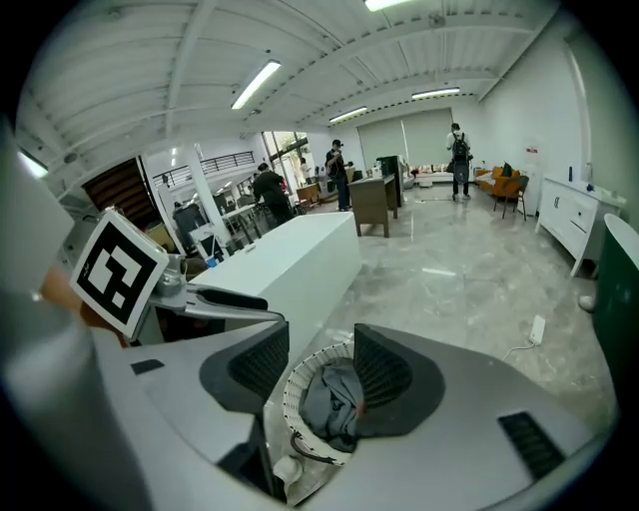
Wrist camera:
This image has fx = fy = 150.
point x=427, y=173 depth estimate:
4.18 meters
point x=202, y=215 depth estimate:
3.08 meters
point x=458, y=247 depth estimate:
1.29 meters
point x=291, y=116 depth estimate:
3.39 meters
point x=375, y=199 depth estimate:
1.70 meters
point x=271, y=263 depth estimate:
0.81 meters
